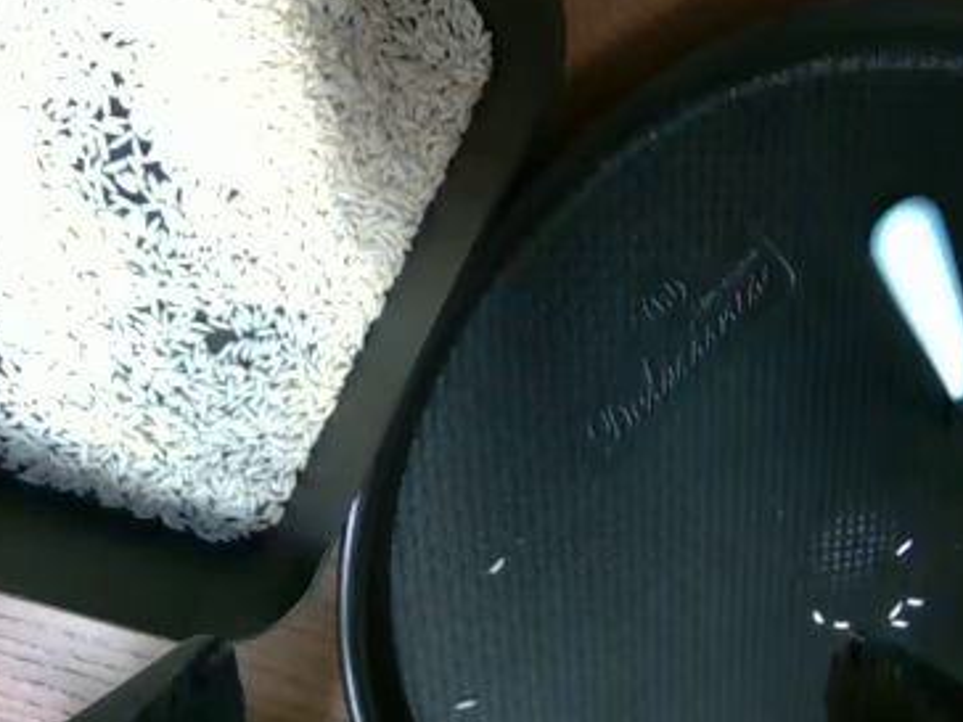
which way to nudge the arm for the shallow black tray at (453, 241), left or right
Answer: left
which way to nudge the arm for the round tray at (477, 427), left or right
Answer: left
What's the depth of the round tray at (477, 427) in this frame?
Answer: about 25.6 cm
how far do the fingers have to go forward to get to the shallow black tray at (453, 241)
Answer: about 16.1 cm
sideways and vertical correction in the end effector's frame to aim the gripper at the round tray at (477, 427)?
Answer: left by 1.8 cm, down by 5.4 cm
